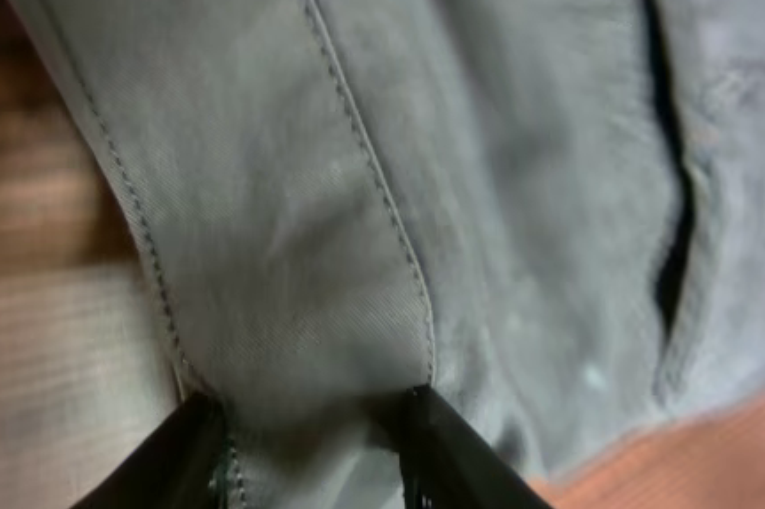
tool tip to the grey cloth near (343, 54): 0.067 m
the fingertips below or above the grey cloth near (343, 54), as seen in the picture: below
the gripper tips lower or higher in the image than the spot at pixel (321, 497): higher
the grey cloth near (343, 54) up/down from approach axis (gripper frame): 0.049 m up
